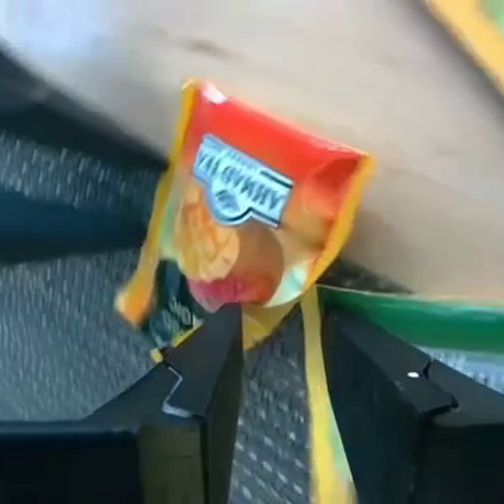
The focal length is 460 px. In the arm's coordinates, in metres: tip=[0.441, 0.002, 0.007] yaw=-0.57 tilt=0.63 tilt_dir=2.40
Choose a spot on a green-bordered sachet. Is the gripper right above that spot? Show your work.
Green-bordered sachet: at (473, 356)
Spot straight below the gripper: (298, 319)
Offset right in the picture ≈ 0.039 m
Offset up in the picture ≈ 0.000 m
Picture right, in the arm's axes = (cos(yaw), sin(yaw)) = (cos(-0.57), sin(-0.57)) = (0.842, -0.540)
Picture up, in the arm's axes = (-sin(yaw), cos(yaw)) = (0.540, 0.842)
Move = offset right × picture right + offset up × picture up = 0.039 × (0.842, -0.540) + 0.000 × (0.540, 0.842) = (0.033, -0.021) m
Target = tip + move = (0.441, 0.002) + (0.033, -0.021) = (0.474, -0.019) m
Distance to move = √(0.033² + (-0.021)²) = 0.039 m
Lined up (within 0.02 m)? 0.039 ≥ 0.02, so no
